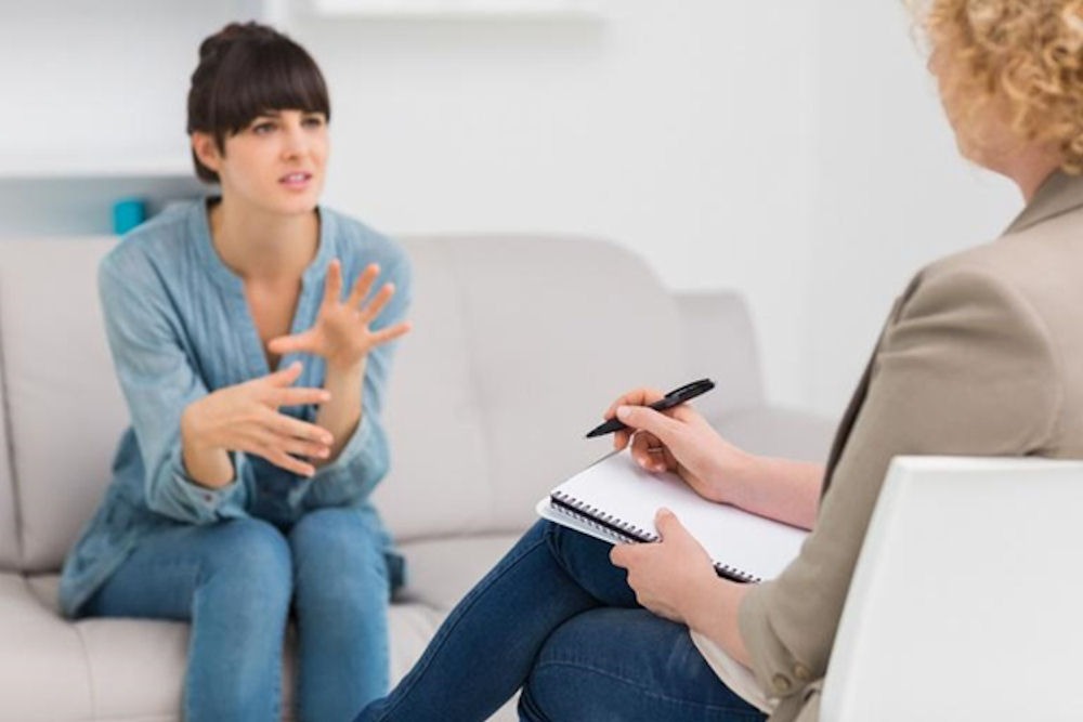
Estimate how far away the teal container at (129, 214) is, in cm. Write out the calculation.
Edge pixels: (124, 198), (124, 234)
True size ≈ 6.2 cm
Size in pixels = 234 - 198 = 36 px
Focal length ≈ 3010 px
Depth = focal length * true size / size in pixels = 3010 * 6.2 / 36 = 518.4 cm
